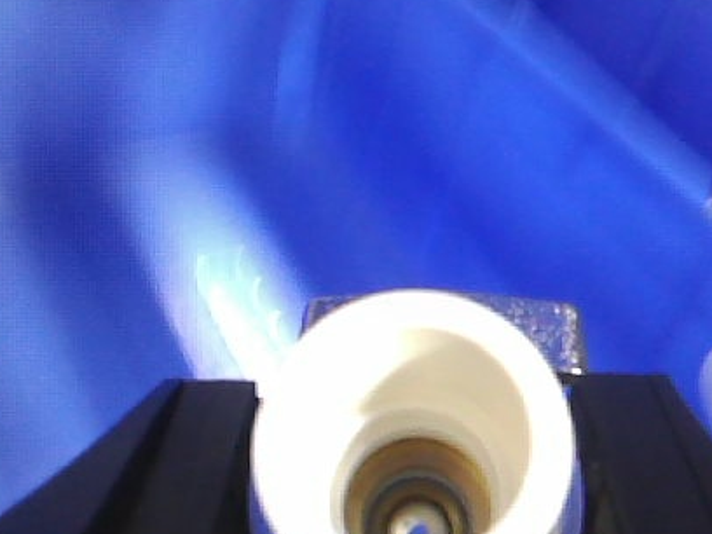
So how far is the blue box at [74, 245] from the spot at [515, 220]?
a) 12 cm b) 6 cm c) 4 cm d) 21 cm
d) 21 cm

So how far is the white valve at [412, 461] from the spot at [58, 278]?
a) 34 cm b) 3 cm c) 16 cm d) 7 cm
a) 34 cm

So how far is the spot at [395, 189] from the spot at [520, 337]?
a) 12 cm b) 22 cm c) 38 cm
c) 38 cm

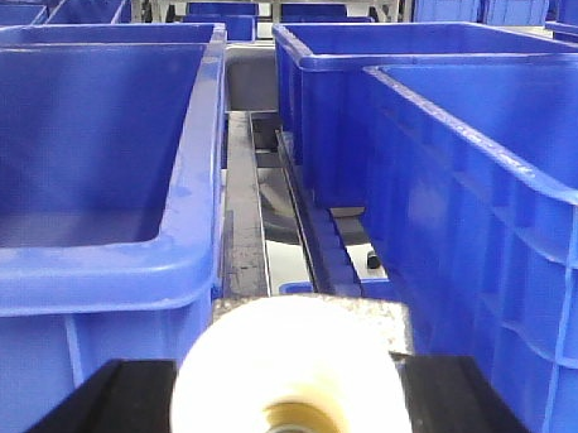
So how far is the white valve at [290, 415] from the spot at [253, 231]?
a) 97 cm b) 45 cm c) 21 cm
b) 45 cm

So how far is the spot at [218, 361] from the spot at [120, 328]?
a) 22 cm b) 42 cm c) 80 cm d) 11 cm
d) 11 cm

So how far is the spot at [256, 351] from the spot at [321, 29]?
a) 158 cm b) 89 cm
b) 89 cm

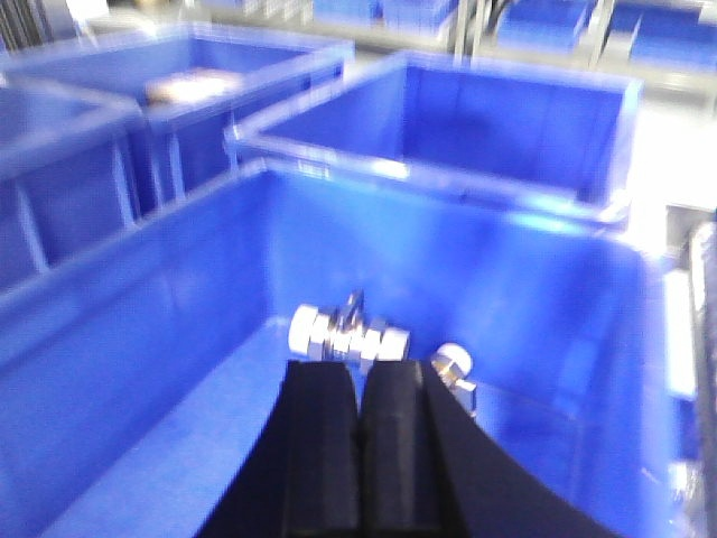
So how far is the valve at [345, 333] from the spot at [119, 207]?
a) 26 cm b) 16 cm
a) 26 cm

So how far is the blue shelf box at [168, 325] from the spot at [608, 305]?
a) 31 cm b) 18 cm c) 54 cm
a) 31 cm

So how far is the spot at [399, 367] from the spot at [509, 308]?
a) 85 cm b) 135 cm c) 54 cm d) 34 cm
d) 34 cm

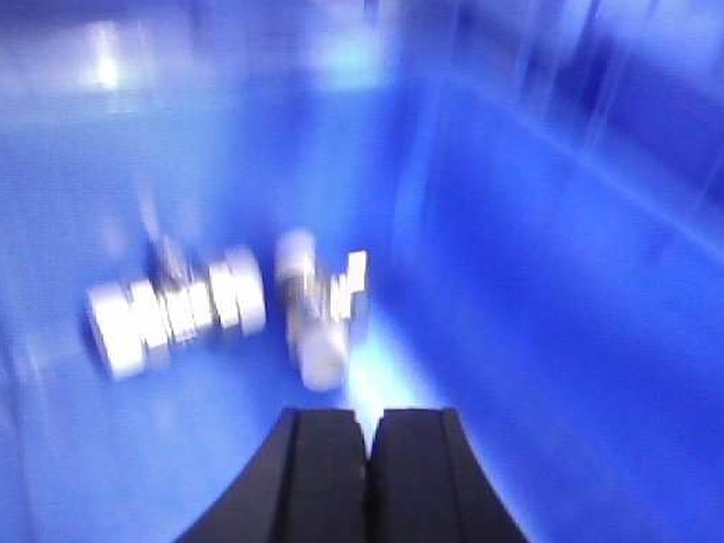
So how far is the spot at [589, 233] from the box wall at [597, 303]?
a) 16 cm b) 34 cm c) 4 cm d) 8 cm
c) 4 cm

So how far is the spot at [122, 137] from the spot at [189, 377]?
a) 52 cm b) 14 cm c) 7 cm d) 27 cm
b) 14 cm

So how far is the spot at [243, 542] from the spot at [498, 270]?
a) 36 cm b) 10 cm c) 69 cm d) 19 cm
a) 36 cm

